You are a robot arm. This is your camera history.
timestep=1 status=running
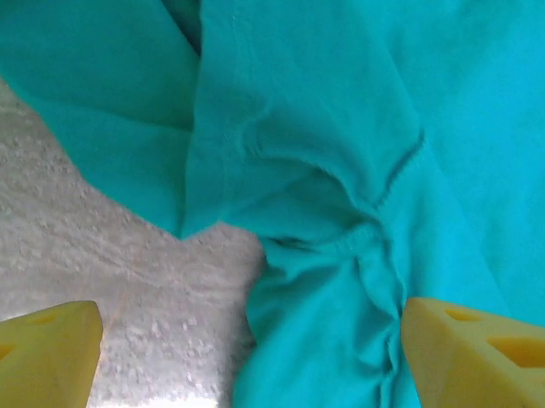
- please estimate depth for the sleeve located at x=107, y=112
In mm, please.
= 124
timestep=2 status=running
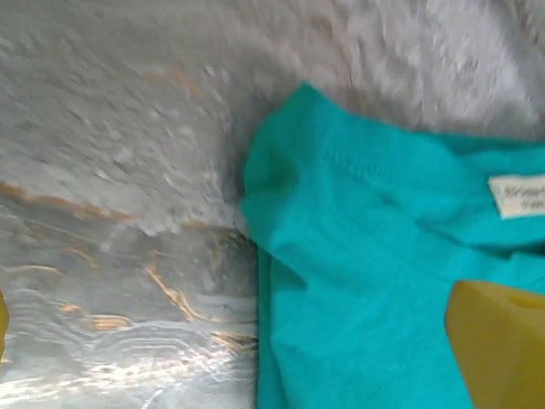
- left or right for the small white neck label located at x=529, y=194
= right
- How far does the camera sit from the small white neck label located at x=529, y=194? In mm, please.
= 179
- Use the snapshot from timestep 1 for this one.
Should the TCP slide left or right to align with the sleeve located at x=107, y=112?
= left
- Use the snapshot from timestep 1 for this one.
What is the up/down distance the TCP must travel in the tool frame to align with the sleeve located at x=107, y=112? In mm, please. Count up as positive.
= 38
